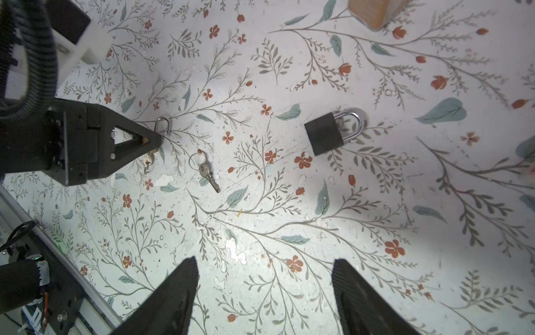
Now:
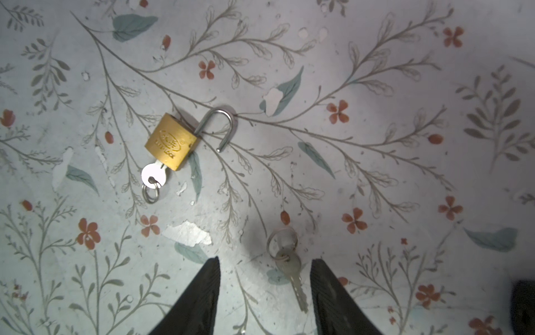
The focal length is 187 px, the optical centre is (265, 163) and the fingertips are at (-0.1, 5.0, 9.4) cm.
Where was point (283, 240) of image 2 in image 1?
[201, 162]
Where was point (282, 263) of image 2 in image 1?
[201, 172]
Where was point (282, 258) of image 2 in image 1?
[201, 169]
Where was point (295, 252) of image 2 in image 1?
[206, 164]
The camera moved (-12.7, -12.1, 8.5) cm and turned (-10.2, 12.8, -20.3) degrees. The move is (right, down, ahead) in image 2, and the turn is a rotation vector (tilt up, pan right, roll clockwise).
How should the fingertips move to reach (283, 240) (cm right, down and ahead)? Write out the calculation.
Match in image 1: (201, 162)
Lens distortion: small
With the camera's turn undone = (201, 162) rotated by (10.2, -12.8, 20.3) degrees = (159, 93)
Parallax in y = 93 - 240 = -147 px
Pixels from centre = 93 - 163 = -70 px
Depth = (focal length · move down - pixels from centre · move ahead) / parallax = (187 · (-12.1) - (-70) · 8.5) / (-147) = (-2262.7 - (-595)) / (-147) = -1667.7 / (-147) = 11.3 cm
Right of the camera ≈ 1.1 cm
Down from the camera ≈ 4.4 cm
From the fingertips = (right, down, depth) - fingertips = (1.1, 4.4, 11.3) - (-0.1, 5.0, 9.4) = (1.2, -0.6, 1.9) cm
Would the fingertips close on that exact spot? no
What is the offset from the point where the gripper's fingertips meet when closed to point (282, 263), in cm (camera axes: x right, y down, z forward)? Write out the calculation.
Match in image 1: (201, 172)
Lens distortion: small
With the camera's turn undone = (201, 172) rotated by (10.2, -12.8, 20.3) degrees = (156, 104)
Parallax in y = 104 - 263 = -159 px
Pixels from centre = 104 - 163 = -59 px
Depth = (focal length · move down - pixels from centre · move ahead) / parallax = (187 · (-12.1) - (-59) · 8.5) / (-159) = (-2262.7 - (-501.5)) / (-159) = -1761.2 / (-159) = 11.1 cm
Right of the camera ≈ 1.0 cm
Down from the camera ≈ 5.6 cm
From the fingertips = (right, down, depth) - fingertips = (1.0, 5.6, 11.1) - (-0.1, 5.0, 9.4) = (1.1, 0.6, 1.7) cm
Would the fingertips close on that exact spot? maybe
